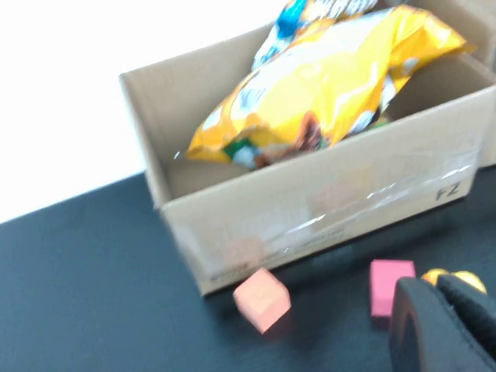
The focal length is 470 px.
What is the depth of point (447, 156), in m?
0.440
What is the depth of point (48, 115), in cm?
53.1
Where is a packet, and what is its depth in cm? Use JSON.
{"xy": [322, 91], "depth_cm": 34.8}
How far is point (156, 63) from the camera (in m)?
0.516
